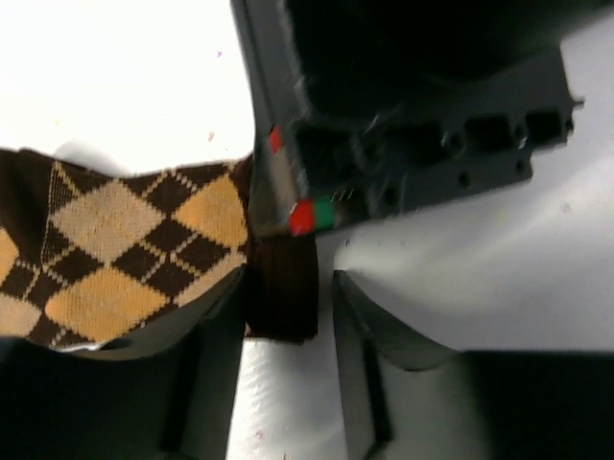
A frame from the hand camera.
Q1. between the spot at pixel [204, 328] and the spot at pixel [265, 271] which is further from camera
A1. the spot at pixel [265, 271]

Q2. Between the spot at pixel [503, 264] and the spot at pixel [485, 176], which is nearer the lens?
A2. the spot at pixel [485, 176]

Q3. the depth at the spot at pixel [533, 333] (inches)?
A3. roughly 5.3 inches

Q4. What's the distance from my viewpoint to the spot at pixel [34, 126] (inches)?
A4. roughly 8.0 inches

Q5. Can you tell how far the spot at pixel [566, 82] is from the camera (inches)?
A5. roughly 3.5 inches

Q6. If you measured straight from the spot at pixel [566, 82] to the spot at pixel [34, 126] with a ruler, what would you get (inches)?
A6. roughly 9.5 inches

